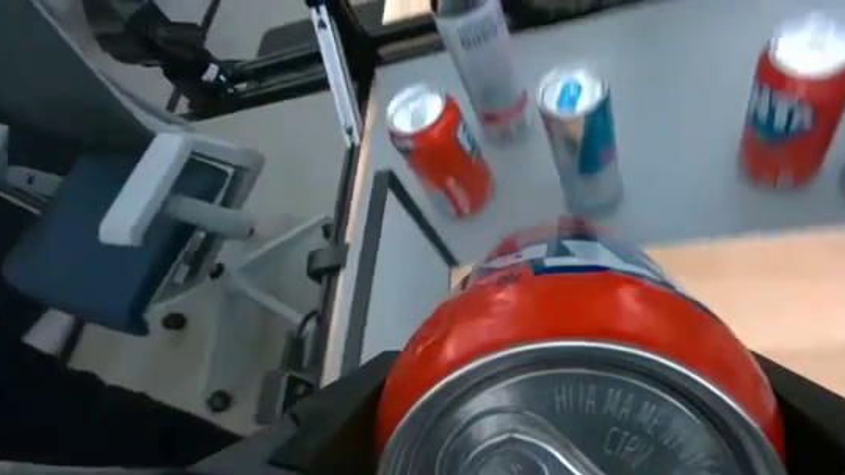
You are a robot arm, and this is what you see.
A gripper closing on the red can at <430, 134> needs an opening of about 60 mm.
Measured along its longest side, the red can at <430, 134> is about 133 mm.
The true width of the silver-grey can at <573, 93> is 51 mm.
